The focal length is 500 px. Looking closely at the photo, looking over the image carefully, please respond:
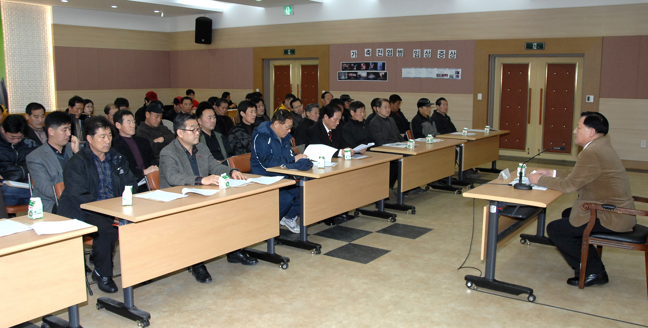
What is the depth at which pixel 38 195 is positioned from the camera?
4.07 metres

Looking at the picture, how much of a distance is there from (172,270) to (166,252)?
16 cm

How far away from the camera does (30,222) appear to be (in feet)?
10.0

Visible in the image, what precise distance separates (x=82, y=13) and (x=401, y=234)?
10.9 metres

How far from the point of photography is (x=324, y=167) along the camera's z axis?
4902mm

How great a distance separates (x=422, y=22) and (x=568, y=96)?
127 inches

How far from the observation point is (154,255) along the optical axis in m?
3.42

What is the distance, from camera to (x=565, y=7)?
9070 millimetres

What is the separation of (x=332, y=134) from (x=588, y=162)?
3.14 meters

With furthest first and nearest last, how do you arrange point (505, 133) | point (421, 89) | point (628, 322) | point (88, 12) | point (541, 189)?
1. point (88, 12)
2. point (421, 89)
3. point (505, 133)
4. point (541, 189)
5. point (628, 322)

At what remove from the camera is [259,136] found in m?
4.90

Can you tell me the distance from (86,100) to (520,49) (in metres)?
7.78

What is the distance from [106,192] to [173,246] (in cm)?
81

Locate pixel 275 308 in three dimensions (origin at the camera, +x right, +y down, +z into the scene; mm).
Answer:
(-340, 1011, 3523)

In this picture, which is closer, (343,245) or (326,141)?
(343,245)

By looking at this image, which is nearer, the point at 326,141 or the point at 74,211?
the point at 74,211

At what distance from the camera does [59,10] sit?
39.7ft

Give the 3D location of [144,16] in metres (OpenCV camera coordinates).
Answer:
(-4.97, -4.08, 13.95)

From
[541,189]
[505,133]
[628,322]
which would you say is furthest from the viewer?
[505,133]

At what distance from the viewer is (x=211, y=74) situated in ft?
46.0

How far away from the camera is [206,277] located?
401cm

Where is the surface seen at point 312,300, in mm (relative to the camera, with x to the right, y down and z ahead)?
(-80, 990, 3664)

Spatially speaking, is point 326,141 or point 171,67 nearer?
point 326,141
